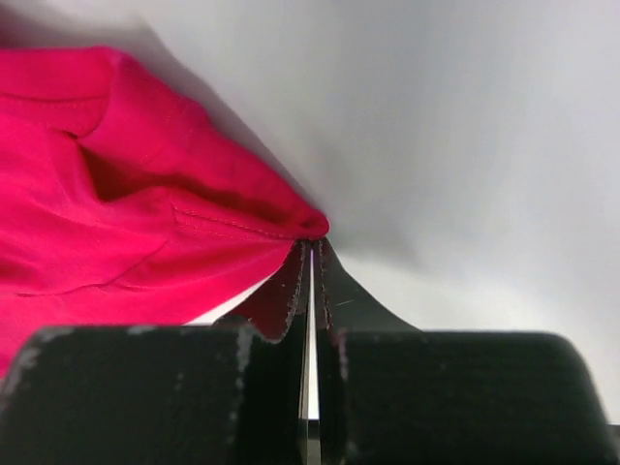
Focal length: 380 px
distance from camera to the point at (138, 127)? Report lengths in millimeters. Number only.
136
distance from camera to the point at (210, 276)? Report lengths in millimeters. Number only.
176
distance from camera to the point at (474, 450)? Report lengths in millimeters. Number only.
31
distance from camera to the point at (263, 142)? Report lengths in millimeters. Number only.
135
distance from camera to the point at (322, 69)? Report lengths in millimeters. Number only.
113
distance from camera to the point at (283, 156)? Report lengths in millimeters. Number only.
135
